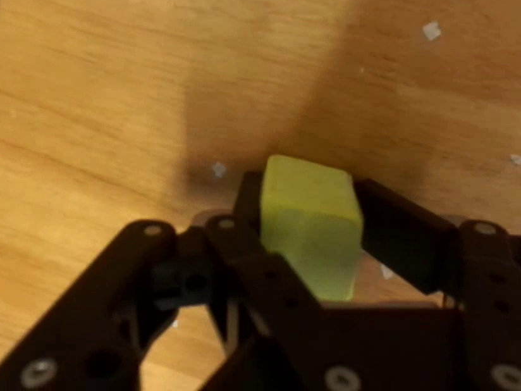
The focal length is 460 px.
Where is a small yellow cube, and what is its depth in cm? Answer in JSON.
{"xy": [312, 242], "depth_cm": 13.4}
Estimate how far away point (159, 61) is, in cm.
15.9
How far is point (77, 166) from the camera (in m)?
0.18
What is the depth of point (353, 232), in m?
0.13
